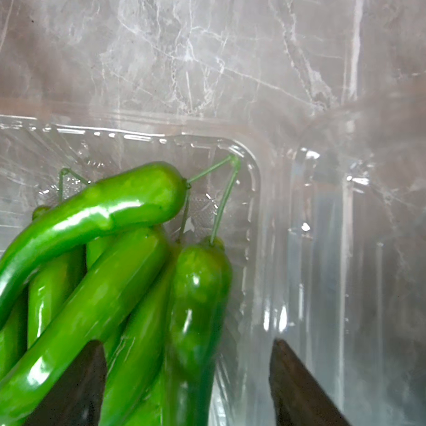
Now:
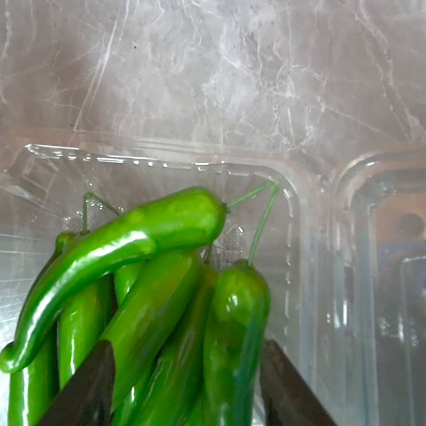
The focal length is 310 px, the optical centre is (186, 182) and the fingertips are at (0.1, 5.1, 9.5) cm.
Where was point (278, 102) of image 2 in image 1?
[177, 67]
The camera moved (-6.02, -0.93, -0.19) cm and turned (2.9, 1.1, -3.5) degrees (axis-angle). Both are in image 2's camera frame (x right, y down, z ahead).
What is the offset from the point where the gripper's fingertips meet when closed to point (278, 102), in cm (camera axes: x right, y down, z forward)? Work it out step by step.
Match in image 1: (177, 67)
Lens distortion: small
With the camera's turn undone = (177, 67) rotated by (-2.9, -1.1, 3.5) degrees = (178, 84)
Shift in x = 178 − 278 = -100 px
Pixels from centre = 178 − 186 = -8 px
Depth = (focal length × move right − pixels from centre × move ahead) ÷ shift = (310 × (-6.02) − (-8) × (-0.19)) ÷ (-100) = (-1866.2 − 1.52) ÷ (-100) = -1867.72 ÷ (-100) = 18.7 cm
Right of the camera ≈ 5.6 cm
Down from the camera ≈ -4.5 cm
Offset = (right, down, depth) − fingertips = (5.6, -4.5, 18.7) − (0.1, 5.1, 9.5) = (5.5, -9.6, 9.2) cm
Between the fingers? no
